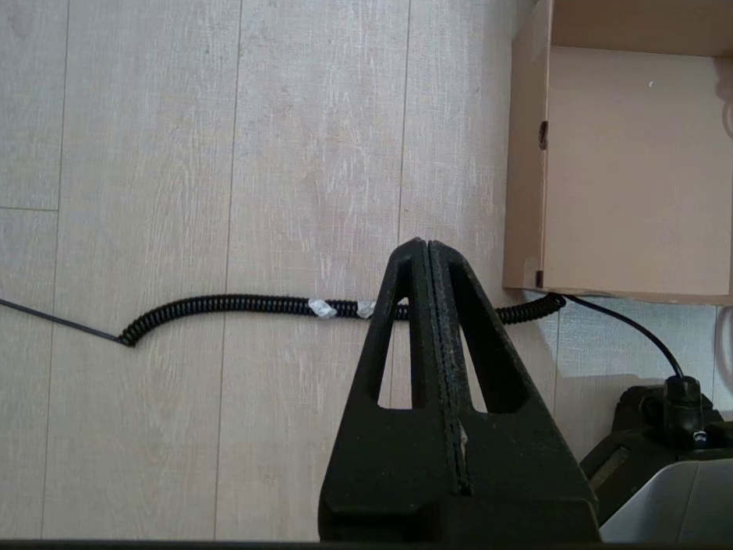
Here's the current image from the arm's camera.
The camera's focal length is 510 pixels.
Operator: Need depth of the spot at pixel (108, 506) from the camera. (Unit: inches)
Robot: 24.7
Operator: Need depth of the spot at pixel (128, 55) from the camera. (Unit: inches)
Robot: 25.0
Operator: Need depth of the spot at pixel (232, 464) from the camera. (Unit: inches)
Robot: 24.8
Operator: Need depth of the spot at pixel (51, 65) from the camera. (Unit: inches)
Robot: 24.9
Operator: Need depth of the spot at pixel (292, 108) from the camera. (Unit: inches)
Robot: 25.3
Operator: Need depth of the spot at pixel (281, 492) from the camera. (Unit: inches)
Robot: 24.8
